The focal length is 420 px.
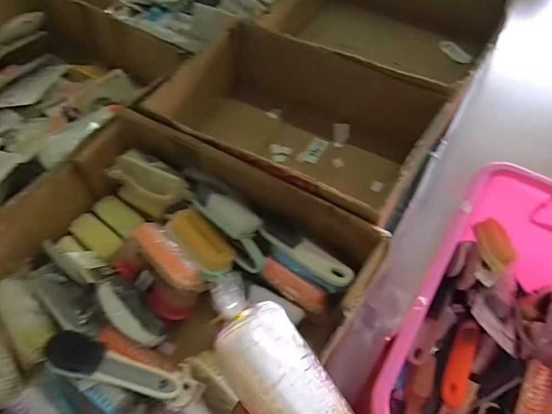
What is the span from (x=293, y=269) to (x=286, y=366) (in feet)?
1.068

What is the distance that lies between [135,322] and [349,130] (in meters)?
0.568

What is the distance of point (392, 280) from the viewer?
1199 millimetres

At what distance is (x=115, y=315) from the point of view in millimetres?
591

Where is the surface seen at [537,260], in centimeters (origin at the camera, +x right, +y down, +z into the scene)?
(54.1, 11.1, 85.9)

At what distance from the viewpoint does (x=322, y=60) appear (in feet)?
2.667

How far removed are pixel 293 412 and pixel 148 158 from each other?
0.535 meters

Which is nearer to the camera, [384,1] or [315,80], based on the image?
[315,80]

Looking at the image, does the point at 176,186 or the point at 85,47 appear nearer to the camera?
the point at 176,186

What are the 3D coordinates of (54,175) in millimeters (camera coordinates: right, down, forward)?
(-347, -49, 650)

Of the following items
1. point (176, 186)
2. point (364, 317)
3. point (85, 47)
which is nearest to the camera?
point (176, 186)

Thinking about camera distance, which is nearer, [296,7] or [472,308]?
[472,308]

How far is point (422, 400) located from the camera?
0.721 meters

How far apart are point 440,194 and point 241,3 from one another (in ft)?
2.431

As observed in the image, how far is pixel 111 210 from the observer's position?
73.5 cm

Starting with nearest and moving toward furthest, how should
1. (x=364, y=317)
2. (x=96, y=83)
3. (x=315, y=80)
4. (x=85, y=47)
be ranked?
1. (x=96, y=83)
2. (x=315, y=80)
3. (x=85, y=47)
4. (x=364, y=317)

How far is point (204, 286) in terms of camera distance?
22.86 inches

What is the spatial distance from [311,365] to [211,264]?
1.093ft

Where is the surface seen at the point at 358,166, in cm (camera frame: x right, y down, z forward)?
(16.4, -8.0, 82.2)

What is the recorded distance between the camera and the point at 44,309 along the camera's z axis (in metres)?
0.617

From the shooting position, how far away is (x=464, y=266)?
793 millimetres

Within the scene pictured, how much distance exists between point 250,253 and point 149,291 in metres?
0.160

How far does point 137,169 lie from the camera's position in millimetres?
691
